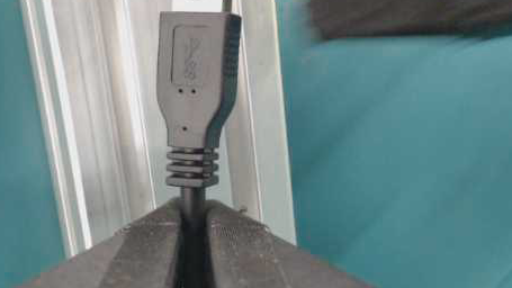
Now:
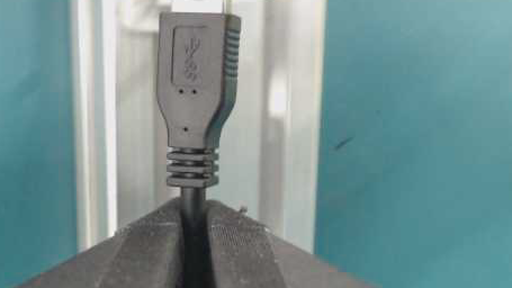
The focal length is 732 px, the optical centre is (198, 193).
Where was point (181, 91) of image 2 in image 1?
moved
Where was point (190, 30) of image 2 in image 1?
moved
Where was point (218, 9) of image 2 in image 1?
moved
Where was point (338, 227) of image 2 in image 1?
[321, 93]
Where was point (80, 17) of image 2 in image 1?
out of view
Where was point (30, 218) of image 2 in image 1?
out of view
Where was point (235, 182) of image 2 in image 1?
hidden
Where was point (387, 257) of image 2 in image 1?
[379, 122]
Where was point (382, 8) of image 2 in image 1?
out of view
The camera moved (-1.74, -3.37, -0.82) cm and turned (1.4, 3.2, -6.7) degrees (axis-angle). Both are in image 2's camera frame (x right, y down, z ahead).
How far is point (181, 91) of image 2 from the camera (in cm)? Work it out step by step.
Match in image 1: it moved, so can't triangulate
Depth by eye ≈ 13.1 cm
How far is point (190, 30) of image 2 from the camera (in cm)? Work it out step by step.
Match in image 1: it moved, so can't triangulate
Depth by eye ≈ 12.8 cm
